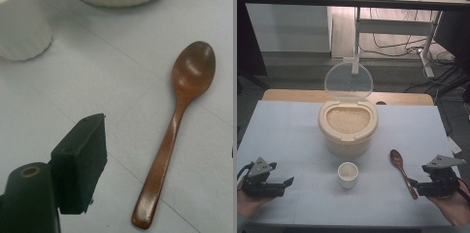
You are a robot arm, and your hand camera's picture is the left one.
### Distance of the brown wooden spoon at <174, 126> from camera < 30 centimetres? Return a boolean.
true

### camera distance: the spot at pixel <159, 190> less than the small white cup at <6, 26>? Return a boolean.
true

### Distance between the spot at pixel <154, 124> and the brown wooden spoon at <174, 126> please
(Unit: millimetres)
21

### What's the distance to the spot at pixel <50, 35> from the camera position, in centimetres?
24.8

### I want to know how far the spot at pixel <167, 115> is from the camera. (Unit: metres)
0.198

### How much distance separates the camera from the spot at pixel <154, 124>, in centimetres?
19.6

